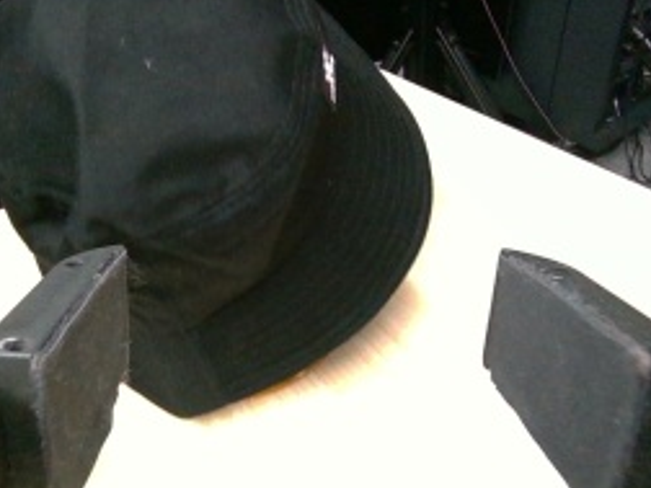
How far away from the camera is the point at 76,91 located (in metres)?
0.202

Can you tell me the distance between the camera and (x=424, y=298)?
0.393 m

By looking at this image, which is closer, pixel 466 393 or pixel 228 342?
pixel 228 342

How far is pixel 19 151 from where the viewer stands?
0.222 m

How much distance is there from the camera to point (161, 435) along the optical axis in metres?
0.336

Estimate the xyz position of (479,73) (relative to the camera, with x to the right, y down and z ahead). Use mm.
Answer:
(396, -448, 1534)

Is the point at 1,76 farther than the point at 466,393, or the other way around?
the point at 466,393

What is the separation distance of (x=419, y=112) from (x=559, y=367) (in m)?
0.488

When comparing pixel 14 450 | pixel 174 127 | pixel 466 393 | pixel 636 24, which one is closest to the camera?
pixel 14 450

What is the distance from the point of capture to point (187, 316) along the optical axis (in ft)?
0.879

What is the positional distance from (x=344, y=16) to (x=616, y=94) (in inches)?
26.00

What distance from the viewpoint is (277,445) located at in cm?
32.6

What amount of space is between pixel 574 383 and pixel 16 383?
7.3 cm

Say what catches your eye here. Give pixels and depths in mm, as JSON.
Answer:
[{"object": "dark equipment cabinet", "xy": [598, 19], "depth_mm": 1250}]

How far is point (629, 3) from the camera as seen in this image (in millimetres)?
1196

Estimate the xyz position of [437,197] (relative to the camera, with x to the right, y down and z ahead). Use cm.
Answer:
(8.7, -3.7, 46.3)

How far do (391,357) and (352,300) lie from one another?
6.7 centimetres

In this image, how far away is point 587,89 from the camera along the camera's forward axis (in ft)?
4.451
